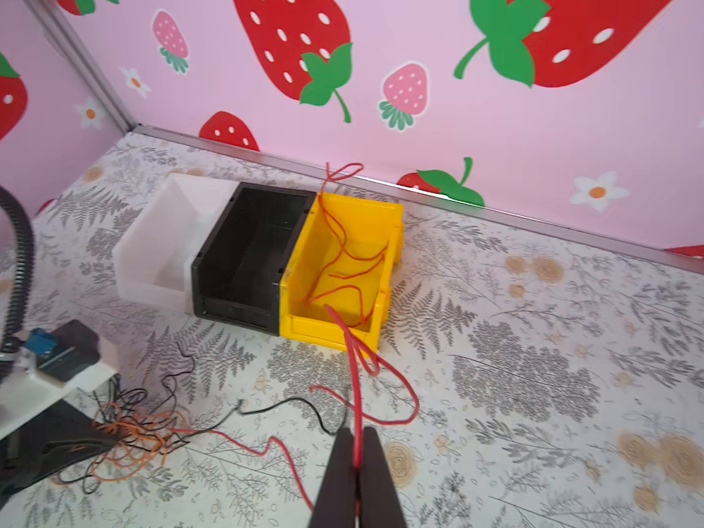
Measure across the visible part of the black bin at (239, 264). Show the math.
Real span ≈ 18.3 cm
Edges: (228, 322), (265, 186)
Span in the image = √((265 − 228)² + (322 − 186)²) = 141 px
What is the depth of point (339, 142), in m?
0.57
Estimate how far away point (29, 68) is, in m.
0.60
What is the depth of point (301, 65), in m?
0.49
